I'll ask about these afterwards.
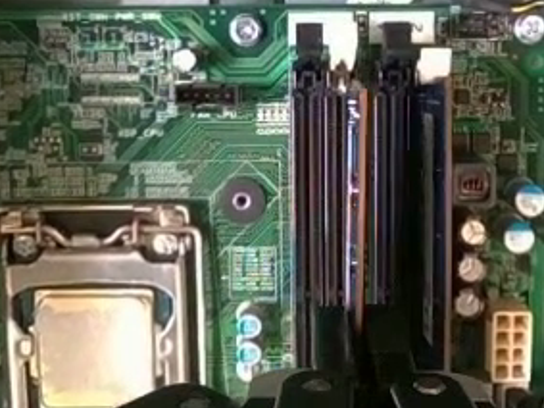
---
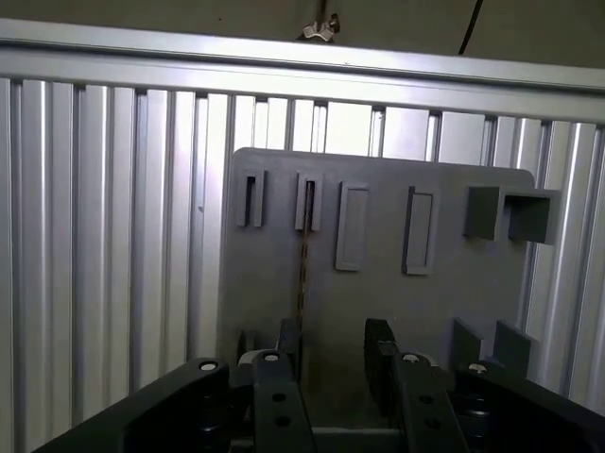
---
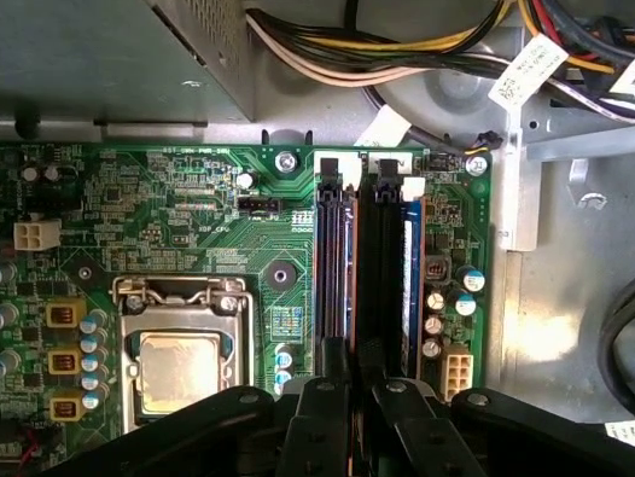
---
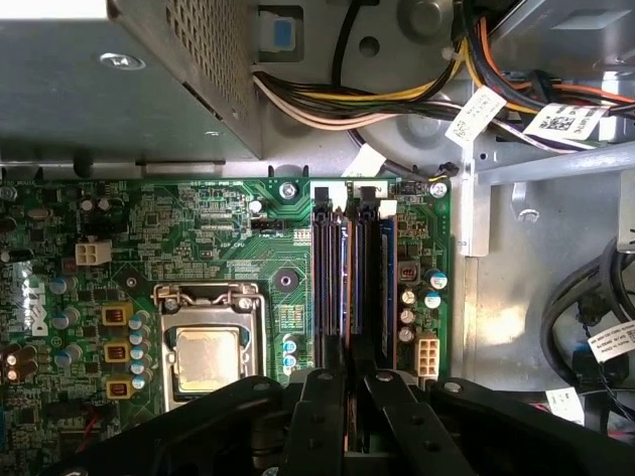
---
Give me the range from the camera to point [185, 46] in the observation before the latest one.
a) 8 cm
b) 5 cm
a
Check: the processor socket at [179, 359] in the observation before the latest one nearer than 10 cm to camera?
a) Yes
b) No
b
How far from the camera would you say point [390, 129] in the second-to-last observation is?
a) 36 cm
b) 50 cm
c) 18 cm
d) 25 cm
c
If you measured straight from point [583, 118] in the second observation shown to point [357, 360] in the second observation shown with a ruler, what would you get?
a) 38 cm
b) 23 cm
b
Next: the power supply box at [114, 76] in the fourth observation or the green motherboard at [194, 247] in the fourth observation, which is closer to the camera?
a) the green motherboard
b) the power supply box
b
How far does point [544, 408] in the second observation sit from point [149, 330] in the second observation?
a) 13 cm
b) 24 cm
b
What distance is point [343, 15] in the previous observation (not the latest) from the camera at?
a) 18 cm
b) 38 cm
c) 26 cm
a
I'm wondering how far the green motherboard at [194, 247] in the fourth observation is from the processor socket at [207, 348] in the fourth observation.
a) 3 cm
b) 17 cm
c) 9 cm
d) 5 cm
d
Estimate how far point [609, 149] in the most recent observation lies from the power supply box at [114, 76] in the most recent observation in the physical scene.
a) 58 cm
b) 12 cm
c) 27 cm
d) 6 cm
b
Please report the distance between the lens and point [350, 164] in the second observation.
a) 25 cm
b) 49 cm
a
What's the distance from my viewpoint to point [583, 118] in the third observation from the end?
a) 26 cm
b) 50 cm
a
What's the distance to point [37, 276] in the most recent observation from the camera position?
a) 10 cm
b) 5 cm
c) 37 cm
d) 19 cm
d
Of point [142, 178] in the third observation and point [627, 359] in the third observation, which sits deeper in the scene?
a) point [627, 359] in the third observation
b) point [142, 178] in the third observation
a
